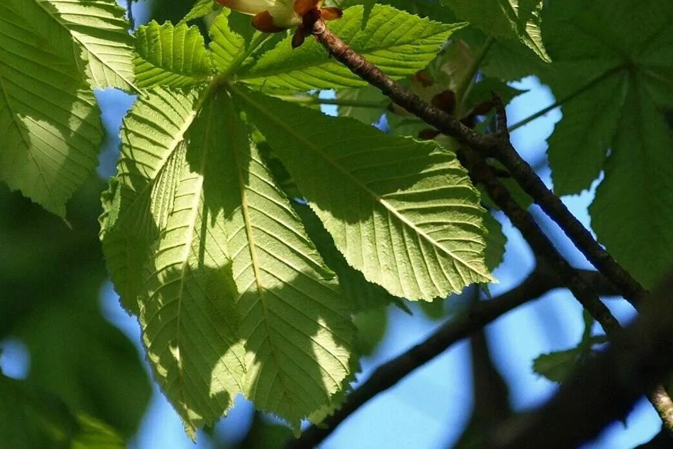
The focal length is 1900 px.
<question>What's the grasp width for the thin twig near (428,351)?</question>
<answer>around 0.8 centimetres</answer>
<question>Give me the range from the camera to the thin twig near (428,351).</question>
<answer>around 73.0 centimetres</answer>
